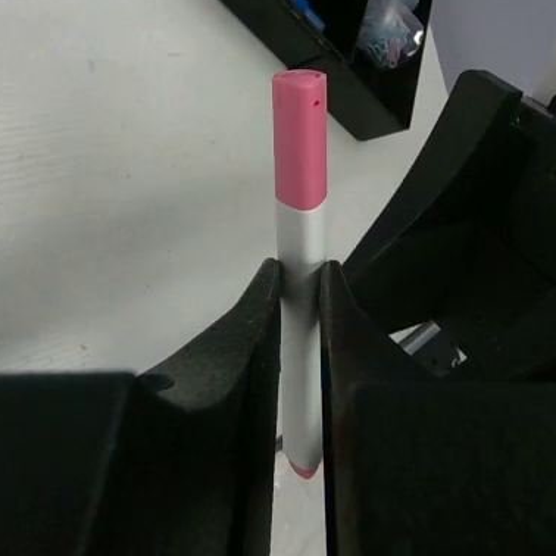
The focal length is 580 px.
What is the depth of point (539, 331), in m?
0.15
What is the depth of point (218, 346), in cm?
9.1
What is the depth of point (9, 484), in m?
0.03
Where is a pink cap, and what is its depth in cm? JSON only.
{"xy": [299, 91], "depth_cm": 12.1}
